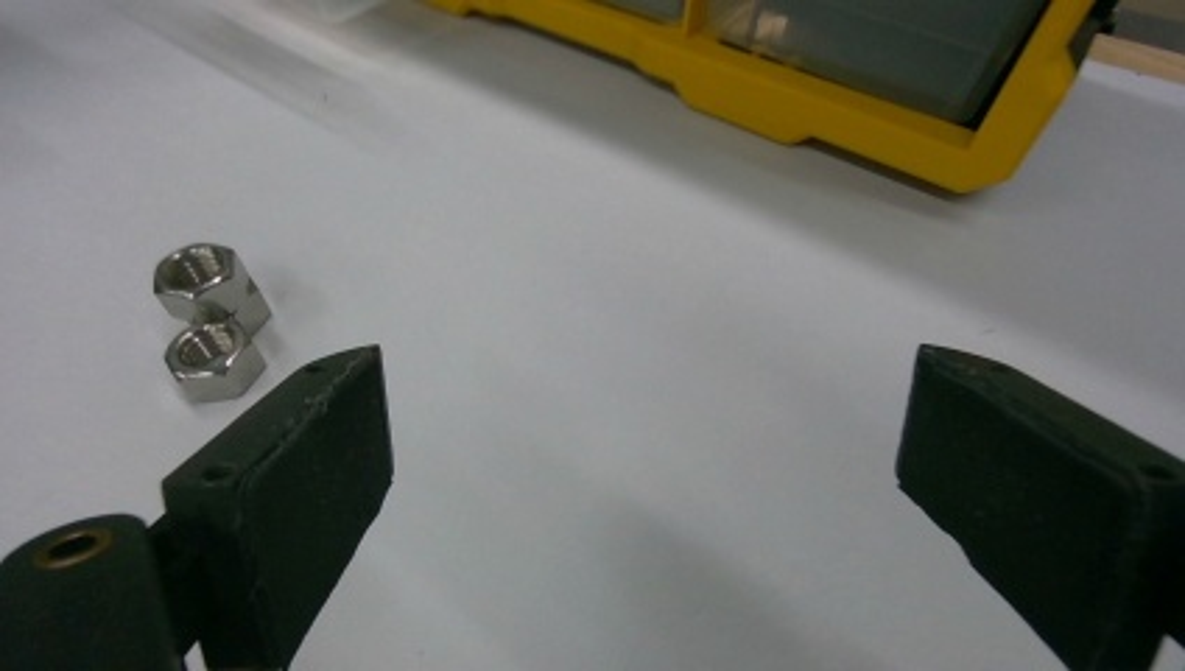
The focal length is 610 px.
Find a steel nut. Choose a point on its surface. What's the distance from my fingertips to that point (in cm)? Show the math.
Where the fingertips would meet: at (639, 370), depth: about 11.2 cm
Steel nut: at (202, 286), depth: about 16.6 cm
Forward = object depth - fingertip depth = 16.6 - 11.2 = 5.4 cm
Right of the fingertips: about -11.5 cm
Down from the fingertips: about -2.0 cm
Total distance = sqrt(forward^2 + right^2 + down^2) = sqrt(5.4^2 + (-11.5)^2 + (-2.0)^2) = 12.9 cm
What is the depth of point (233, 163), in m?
0.238
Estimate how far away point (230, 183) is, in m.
0.230
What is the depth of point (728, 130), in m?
0.256
